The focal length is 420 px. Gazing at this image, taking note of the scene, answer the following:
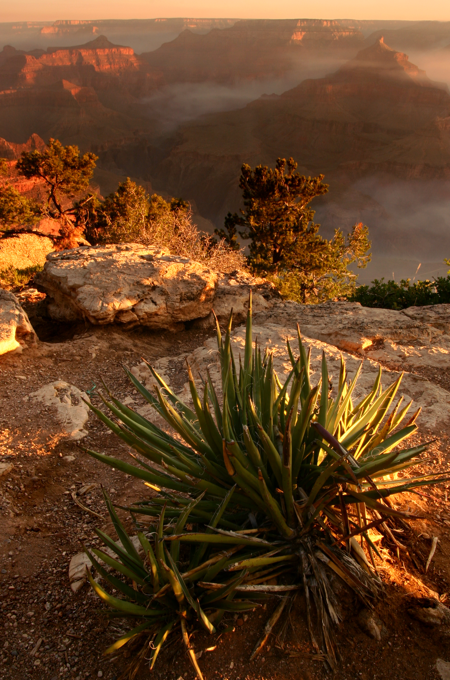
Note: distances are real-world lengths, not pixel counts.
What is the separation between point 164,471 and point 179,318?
375 cm

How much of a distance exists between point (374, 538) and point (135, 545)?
126 cm

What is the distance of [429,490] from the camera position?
9.02ft

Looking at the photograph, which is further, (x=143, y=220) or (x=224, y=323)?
(x=143, y=220)

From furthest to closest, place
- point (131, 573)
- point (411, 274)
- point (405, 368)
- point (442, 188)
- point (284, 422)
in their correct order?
point (442, 188) > point (411, 274) > point (405, 368) > point (284, 422) > point (131, 573)

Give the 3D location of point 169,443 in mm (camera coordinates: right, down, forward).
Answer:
(-297, 547, 2224)

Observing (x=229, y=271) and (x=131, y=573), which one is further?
(x=229, y=271)

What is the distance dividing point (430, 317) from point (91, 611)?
614 cm

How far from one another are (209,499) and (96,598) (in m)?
0.82

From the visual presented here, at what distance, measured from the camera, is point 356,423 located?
88.5 inches

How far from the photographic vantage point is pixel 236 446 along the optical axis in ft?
5.34

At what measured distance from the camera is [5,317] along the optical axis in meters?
5.10

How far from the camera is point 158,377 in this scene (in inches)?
89.1

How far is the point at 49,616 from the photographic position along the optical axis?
2045mm

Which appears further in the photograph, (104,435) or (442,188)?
(442,188)

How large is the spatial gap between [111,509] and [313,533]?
890 mm

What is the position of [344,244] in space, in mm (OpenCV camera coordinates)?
(5168, -4134, 18065)

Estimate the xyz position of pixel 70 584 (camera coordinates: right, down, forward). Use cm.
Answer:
(-81, 129, 222)

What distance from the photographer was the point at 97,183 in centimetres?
5933

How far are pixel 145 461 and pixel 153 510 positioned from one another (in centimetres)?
139

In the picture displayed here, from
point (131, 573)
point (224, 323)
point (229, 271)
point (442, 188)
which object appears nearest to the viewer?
point (131, 573)

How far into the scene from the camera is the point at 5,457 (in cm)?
330

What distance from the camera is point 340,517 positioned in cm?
194
